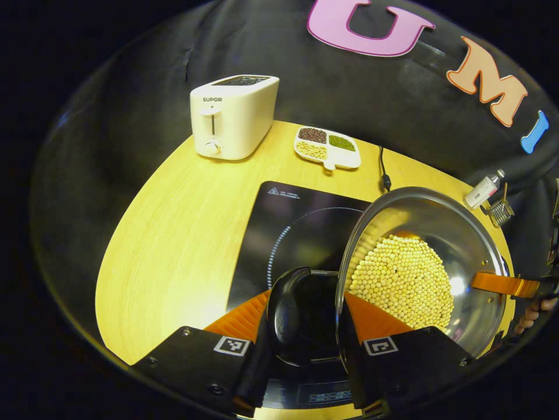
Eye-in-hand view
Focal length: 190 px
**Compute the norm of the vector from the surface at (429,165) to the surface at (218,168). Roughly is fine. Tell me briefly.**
Around 65 cm, point to point.

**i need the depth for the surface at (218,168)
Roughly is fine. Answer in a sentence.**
I'd say 33 cm.

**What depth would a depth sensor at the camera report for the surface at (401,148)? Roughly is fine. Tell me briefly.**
Close to 47 cm.

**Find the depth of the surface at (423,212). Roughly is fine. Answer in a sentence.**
It's 17 cm away.

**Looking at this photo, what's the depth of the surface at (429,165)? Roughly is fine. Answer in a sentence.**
That's 47 cm.

